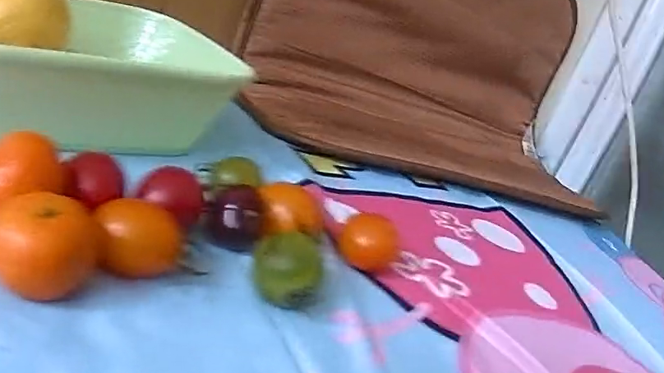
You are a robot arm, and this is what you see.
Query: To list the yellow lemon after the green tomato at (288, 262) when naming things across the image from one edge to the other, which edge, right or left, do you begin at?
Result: Right
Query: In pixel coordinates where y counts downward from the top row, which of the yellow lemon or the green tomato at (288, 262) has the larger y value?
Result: The green tomato
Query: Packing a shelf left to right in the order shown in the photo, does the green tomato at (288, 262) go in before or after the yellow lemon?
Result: After
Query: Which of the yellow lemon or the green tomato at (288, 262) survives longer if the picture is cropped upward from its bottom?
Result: The yellow lemon
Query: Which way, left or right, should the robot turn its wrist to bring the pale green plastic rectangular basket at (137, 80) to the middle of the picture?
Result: Left
